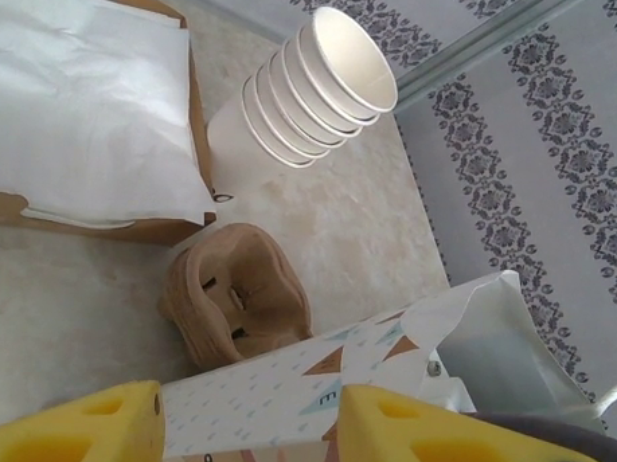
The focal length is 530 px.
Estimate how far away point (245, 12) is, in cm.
68.6
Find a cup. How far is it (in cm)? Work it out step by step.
Position in the image: (278, 120)
Edges: (253, 79), (317, 157)
Apparent span = √((317 − 253)² + (157 − 79)²) = 101 px
Physical span ≈ 7.7 cm
Depth = focal length × physical span / apparent span = 530 × 7.7 / 101 = 40.4 cm
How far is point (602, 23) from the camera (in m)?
0.712
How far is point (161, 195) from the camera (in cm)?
37.6
